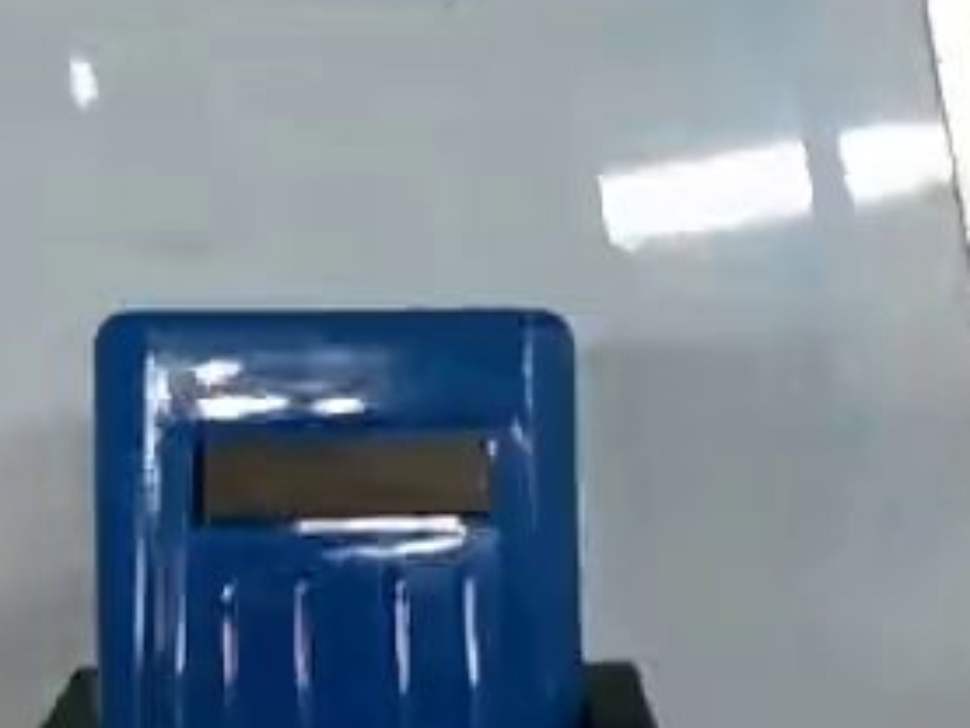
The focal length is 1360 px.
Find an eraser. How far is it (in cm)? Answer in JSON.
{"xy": [334, 687], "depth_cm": 12.7}
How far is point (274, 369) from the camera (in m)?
0.13
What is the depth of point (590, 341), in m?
0.20
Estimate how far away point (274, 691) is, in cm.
12.7
